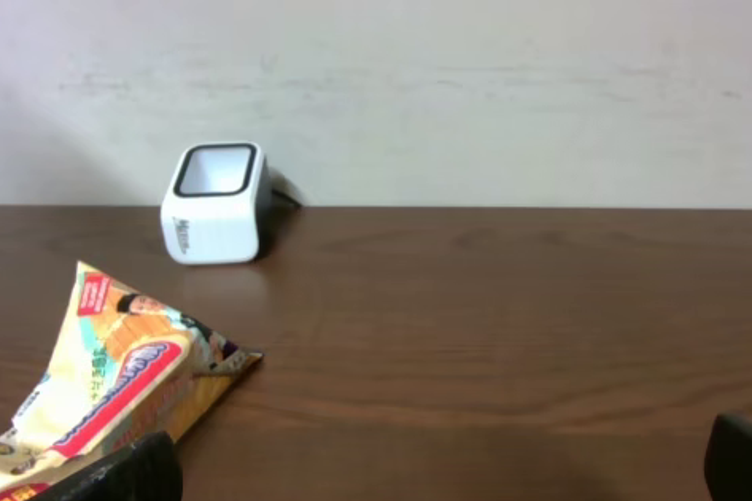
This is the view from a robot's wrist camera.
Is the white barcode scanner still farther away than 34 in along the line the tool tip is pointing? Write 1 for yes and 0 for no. 0
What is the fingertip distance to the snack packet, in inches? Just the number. 9.9
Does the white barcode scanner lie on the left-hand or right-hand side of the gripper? left
